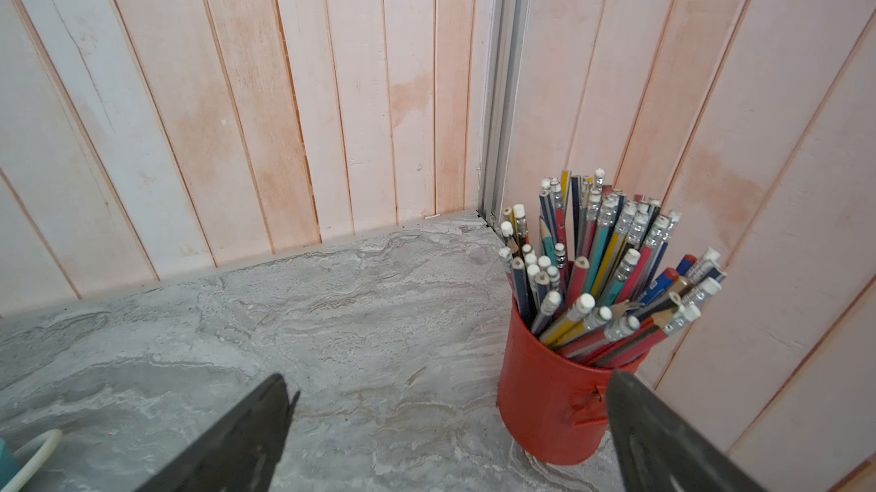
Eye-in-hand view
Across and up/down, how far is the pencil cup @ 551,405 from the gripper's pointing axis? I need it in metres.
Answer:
0.067 metres to the right, 0.129 metres down
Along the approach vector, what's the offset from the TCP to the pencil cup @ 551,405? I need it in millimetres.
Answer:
around 84 millimetres
